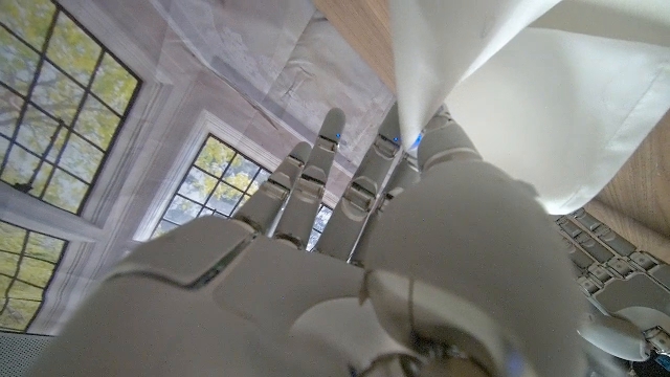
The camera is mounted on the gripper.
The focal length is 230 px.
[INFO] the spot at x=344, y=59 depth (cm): 48
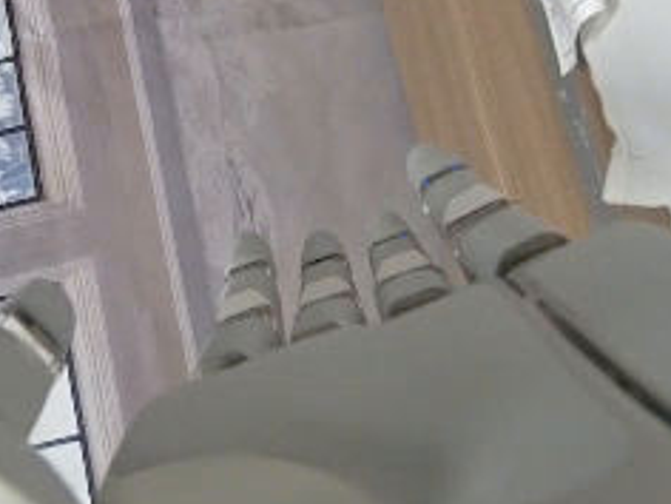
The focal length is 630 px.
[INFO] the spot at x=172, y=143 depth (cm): 49
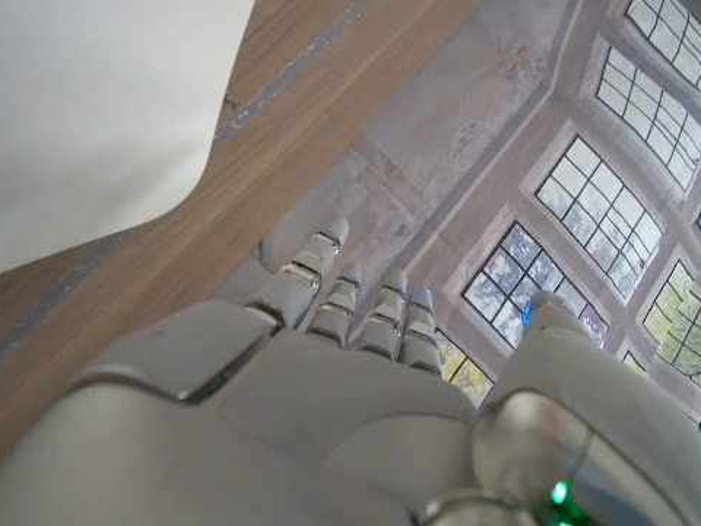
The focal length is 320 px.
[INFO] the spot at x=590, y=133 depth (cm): 61
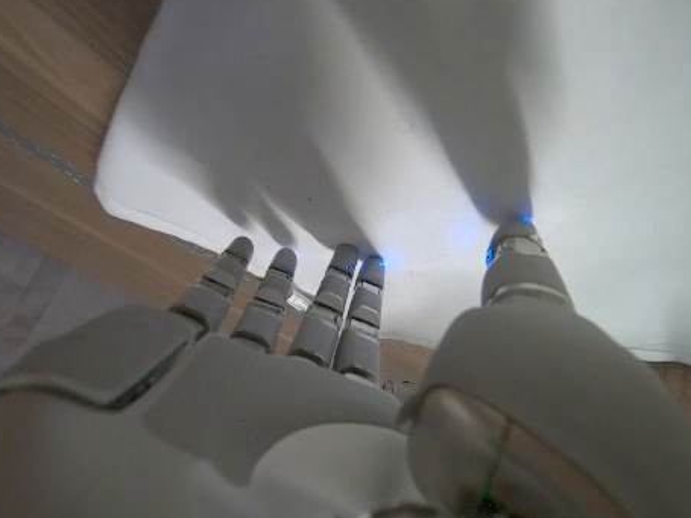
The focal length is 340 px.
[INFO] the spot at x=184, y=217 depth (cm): 21
